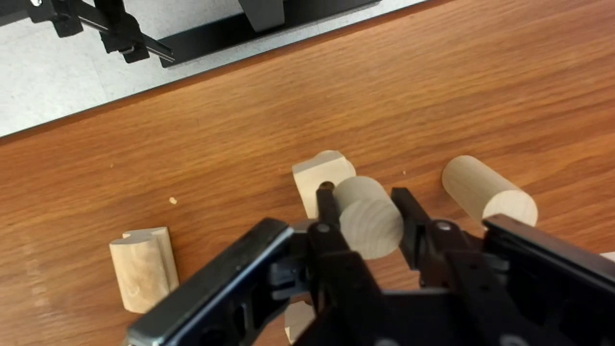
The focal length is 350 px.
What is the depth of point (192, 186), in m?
0.26
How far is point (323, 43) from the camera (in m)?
0.24
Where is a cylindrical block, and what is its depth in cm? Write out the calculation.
Position in the image: (487, 196)
Edge pixels: (474, 219), (503, 177)
Size in the image = √((503 - 474)² + (219 - 177)²) = 51 px
Physical size ≈ 3.0 cm
Depth = focal length × physical size / size in the image = 350 × 3.0 / 51 = 20.6 cm
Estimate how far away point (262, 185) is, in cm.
26.1
